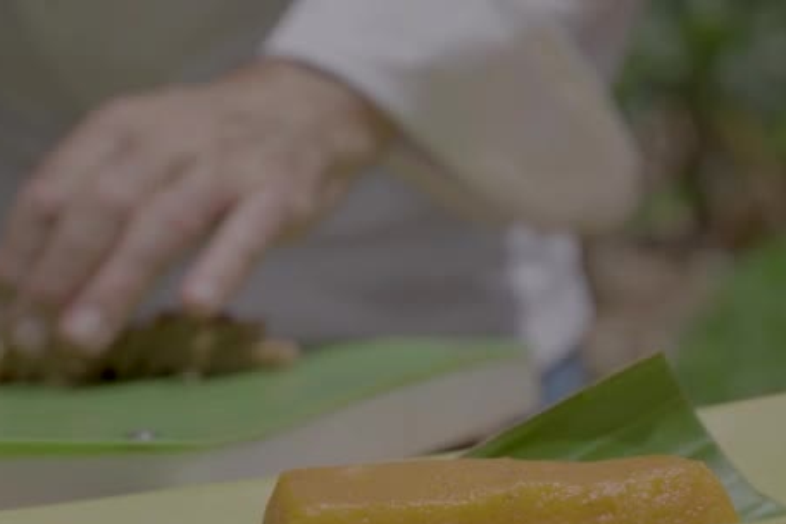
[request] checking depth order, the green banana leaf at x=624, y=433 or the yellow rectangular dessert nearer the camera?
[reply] The yellow rectangular dessert.
